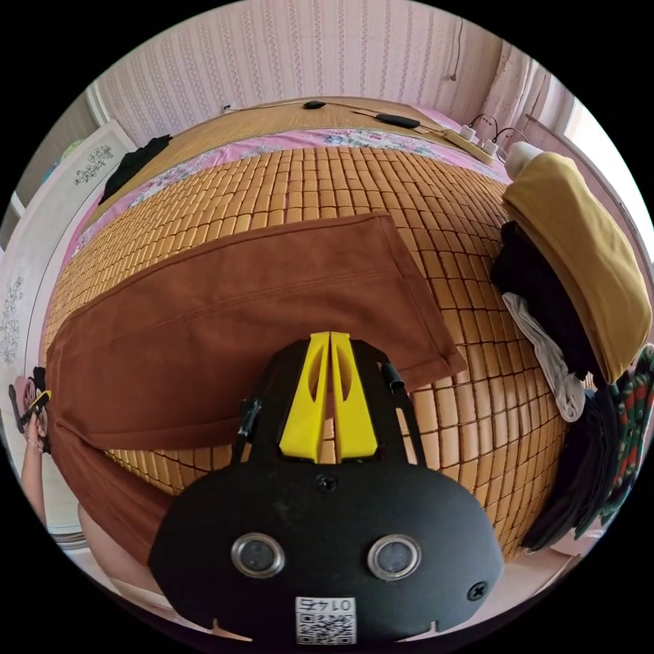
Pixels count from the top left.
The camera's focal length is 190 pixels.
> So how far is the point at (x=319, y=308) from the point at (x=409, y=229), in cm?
16.0 cm
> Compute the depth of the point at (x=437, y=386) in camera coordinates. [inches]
6.2 in
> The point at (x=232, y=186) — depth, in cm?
25.7 cm
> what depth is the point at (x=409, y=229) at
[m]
0.212 m
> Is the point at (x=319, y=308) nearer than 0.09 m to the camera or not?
no
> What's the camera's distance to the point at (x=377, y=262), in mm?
194 mm
